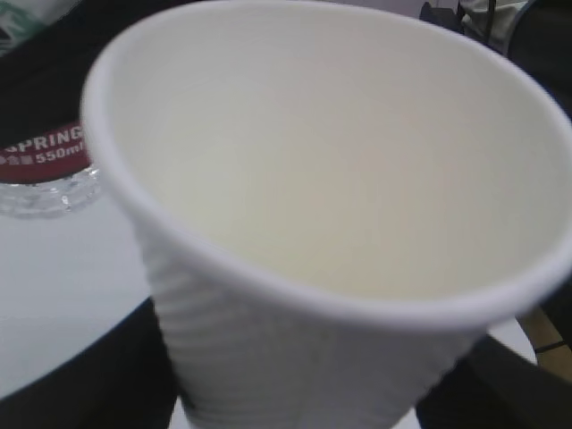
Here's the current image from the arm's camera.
- Identify whichever of point (104, 243) and point (35, 339) lies farther from the camera. Return JSON.
- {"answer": "point (104, 243)"}
- Please determine how far apart point (41, 242) and point (53, 308) are. Answer in inches. Return JSON.
- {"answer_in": 3.2}
- From the camera's point of view, is point (11, 303) or point (82, 236) farther away? Return JSON.
- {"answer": "point (82, 236)"}
- Camera distance of point (75, 287)? Answer in inches. Return JSON.
- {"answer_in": 13.7}
- Work out how far point (53, 308) is from the camera's viewpoint. Answer in inches. Return JSON.
- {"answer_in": 13.0}
- Check whether the distance from the camera to point (41, 242) exceeds 20 inches. Return JSON.
- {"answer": false}
